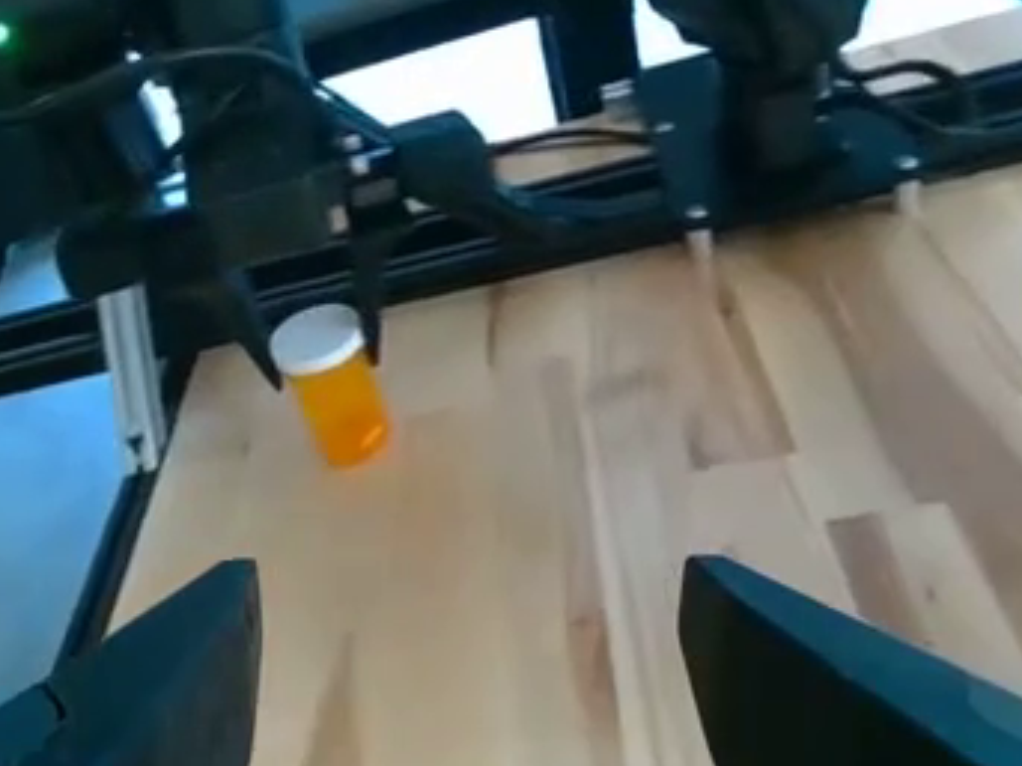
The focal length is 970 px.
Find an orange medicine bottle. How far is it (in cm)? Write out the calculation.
Location: (320, 353)
Edges: (306, 310), (356, 462)
Apparent span = sqrt((356 - 306)^2 + (462 - 310)^2) = 160 px
True span ≈ 7.8 cm
Distance from the camera = focal length * true span / apparent span = 970 * 7.8 / 160 = 47.3 cm
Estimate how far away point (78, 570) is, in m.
0.48
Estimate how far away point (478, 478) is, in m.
0.45
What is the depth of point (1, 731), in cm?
6.7
